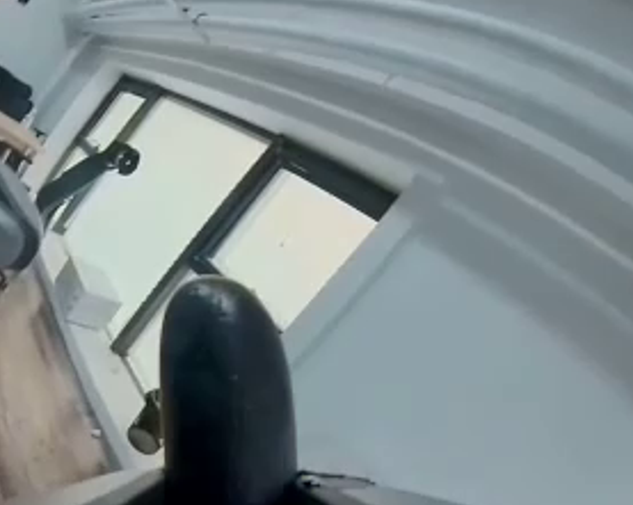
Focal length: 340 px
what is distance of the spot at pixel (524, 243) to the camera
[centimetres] Roughly 122.2 cm.
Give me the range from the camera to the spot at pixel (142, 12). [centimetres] About 211.0 cm.
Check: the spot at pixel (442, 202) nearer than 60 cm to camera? No.
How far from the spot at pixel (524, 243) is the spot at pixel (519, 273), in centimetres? Estimated: 11.4 cm.
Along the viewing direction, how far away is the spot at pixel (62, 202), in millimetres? Approximately 1769 mm.
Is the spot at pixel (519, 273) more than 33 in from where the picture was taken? Yes.
